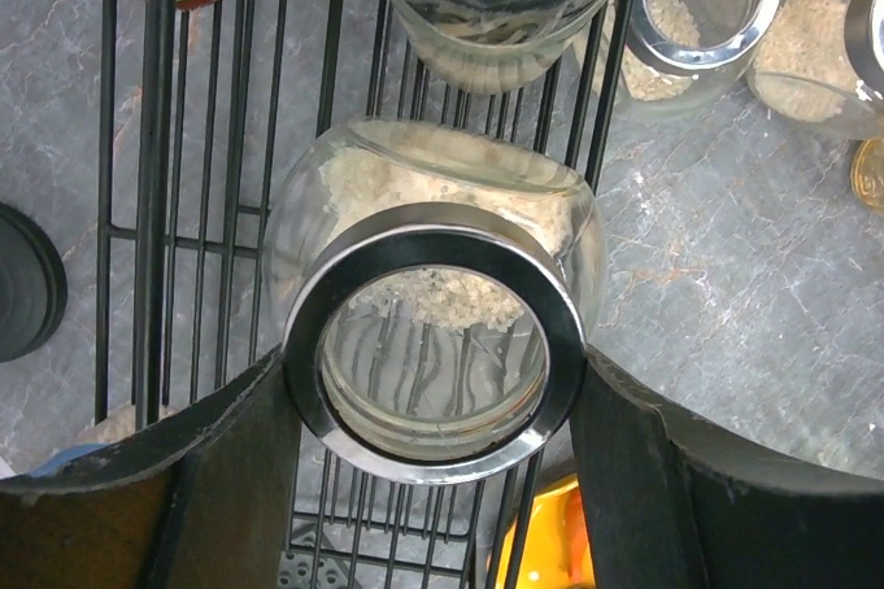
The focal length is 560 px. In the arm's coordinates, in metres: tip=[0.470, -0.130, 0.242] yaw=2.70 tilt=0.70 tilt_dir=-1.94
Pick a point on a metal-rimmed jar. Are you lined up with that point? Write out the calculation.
Metal-rimmed jar: pixel (875, 43)
Where the gripper would land if lowered straight down: (437, 351)
Gap right in the image: about 0.182 m
Gap up in the image: about 0.102 m
Image right, in the arm's axes = (cos(yaw), sin(yaw)) = (cos(2.70), sin(2.70)) = (-0.904, 0.427)
Image up, in the arm's axes = (-sin(yaw), cos(yaw)) = (-0.427, -0.904)
Move = gap right * image right + gap up * image up = 0.182 * (-0.904, 0.427) + 0.102 * (-0.427, -0.904) = (-0.208, -0.014) m
Target = tip + move = (0.470, -0.130) + (-0.208, -0.014) = (0.262, -0.144) m
Distance to move = sqrt((-0.208)^2 + (-0.014)^2) = 0.208 m
Lined up (within 0.02 m)? 0.208 >= 0.02, so no
